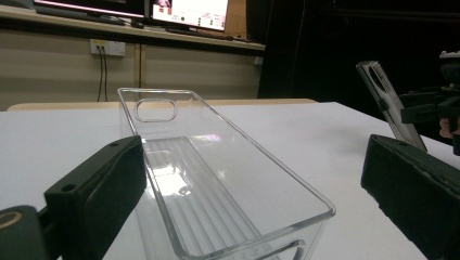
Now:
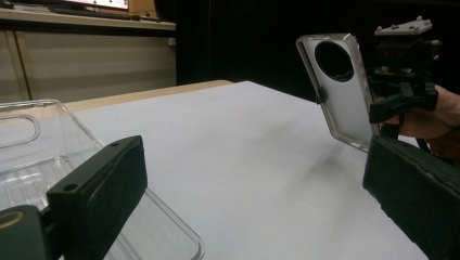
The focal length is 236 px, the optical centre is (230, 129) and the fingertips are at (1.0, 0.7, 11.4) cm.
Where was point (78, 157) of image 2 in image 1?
[200, 139]
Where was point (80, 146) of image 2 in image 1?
[204, 131]
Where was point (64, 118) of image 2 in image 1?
[195, 106]
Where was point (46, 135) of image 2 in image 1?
[179, 118]
